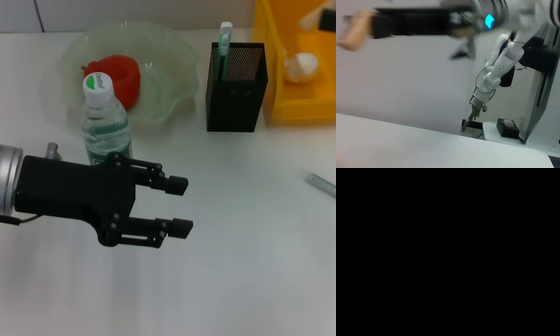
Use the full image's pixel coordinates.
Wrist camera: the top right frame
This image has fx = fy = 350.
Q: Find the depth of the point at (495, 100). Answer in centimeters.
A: around 279.1cm
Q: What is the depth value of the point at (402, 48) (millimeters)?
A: around 771mm
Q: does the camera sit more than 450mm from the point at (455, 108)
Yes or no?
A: yes
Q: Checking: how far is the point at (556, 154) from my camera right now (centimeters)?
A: around 208.8cm
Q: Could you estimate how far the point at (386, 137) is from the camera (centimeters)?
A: around 69.9cm
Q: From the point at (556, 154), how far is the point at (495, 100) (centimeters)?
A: around 81.2cm
